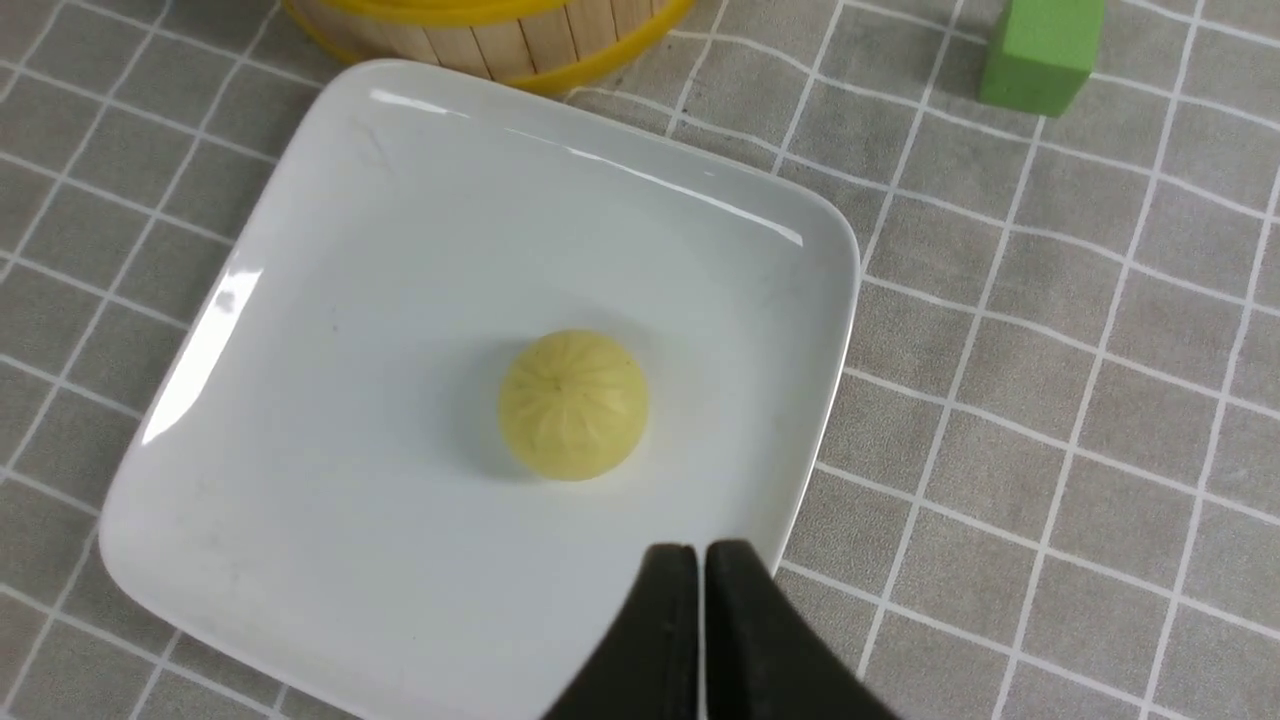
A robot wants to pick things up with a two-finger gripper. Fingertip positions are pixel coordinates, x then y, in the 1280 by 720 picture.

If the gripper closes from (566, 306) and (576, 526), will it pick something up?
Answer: Yes

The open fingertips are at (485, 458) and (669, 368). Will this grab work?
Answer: Yes

